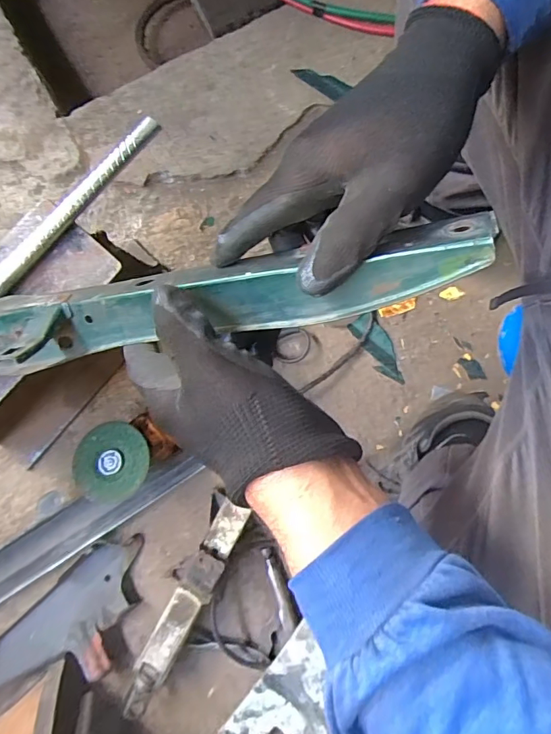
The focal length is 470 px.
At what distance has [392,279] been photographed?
0.795 feet

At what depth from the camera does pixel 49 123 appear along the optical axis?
0.723 meters

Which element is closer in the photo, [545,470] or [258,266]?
[258,266]

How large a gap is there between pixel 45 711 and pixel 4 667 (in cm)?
9.8

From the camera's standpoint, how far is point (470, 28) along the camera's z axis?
0.193 m

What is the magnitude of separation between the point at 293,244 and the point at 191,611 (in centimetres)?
53.7

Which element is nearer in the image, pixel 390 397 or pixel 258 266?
pixel 258 266

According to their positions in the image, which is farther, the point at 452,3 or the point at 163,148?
the point at 163,148

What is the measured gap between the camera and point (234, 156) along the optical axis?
2.385 feet

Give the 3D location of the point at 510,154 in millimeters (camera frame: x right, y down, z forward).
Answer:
(195, -177, 350)

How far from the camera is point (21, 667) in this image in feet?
2.389

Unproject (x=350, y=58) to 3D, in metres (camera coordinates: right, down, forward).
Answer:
(0.132, -0.544, 0.718)

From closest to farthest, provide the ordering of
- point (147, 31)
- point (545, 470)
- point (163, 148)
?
point (545, 470), point (163, 148), point (147, 31)

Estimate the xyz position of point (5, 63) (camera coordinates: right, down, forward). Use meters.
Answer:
(-0.469, -0.529, 0.723)

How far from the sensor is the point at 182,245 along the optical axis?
741 mm

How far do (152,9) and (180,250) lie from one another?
1.692 feet

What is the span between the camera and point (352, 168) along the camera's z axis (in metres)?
0.219

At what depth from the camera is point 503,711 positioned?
20.7 cm

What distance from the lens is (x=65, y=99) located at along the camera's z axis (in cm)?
90.7

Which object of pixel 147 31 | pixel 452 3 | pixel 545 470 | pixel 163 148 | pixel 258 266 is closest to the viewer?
pixel 452 3

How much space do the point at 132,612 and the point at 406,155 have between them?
2.405 feet

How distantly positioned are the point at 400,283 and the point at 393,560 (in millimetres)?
129

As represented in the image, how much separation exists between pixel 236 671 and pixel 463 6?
0.791m
